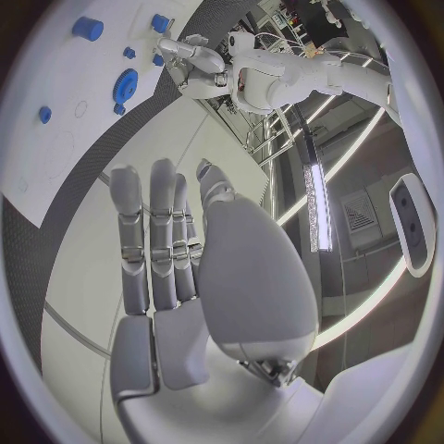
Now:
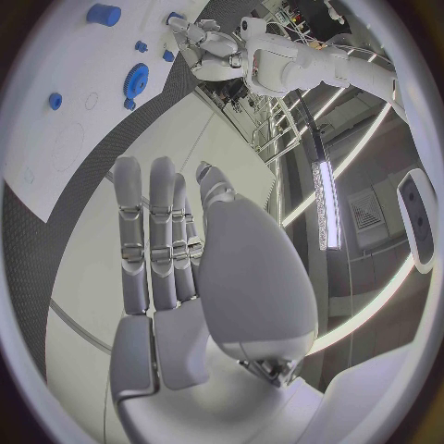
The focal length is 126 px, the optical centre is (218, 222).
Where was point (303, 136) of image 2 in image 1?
[297, 138]
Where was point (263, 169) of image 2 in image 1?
[256, 171]
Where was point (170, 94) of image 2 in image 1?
[162, 97]
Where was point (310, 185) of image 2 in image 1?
[302, 187]
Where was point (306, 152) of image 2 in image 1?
[299, 154]
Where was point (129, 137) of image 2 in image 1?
[121, 140]
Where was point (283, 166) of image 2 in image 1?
[277, 167]
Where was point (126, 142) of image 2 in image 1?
[117, 146]
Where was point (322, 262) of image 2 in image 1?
[314, 262]
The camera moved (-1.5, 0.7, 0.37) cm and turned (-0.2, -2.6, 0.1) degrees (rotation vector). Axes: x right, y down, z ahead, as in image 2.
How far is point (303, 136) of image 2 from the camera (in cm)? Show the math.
Match in image 1: (297, 138)
Lens distortion: too large to triangulate
Depth by eye ≈ 271.9 cm
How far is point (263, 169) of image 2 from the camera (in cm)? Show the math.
Match in image 1: (256, 171)
Lens distortion: too large to triangulate
Depth by eye ≈ 135.0 cm
